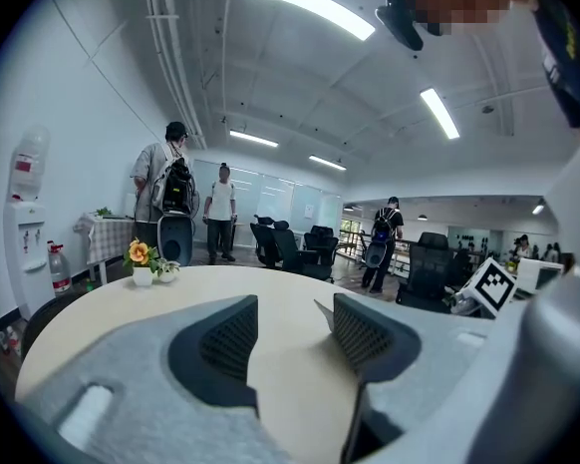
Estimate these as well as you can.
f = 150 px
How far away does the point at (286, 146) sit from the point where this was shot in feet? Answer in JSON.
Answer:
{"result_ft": 14.9}
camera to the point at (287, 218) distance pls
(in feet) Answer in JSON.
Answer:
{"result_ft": 16.0}
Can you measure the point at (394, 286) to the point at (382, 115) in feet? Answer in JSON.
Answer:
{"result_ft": 12.3}
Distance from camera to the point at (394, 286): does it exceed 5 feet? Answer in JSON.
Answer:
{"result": true}
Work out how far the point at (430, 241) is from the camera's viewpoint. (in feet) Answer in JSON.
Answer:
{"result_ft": 4.2}
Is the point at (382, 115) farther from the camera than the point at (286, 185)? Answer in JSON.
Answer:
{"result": false}
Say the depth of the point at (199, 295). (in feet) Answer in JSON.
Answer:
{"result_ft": 1.4}
